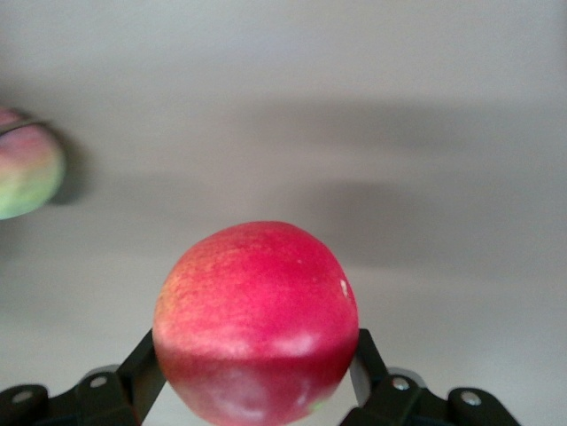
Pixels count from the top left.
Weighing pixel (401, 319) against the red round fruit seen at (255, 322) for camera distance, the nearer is the red round fruit seen at (255, 322).
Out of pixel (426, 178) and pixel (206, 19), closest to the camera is pixel (206, 19).
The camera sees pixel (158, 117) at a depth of 0.261 meters.
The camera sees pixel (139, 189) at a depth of 0.289 meters.
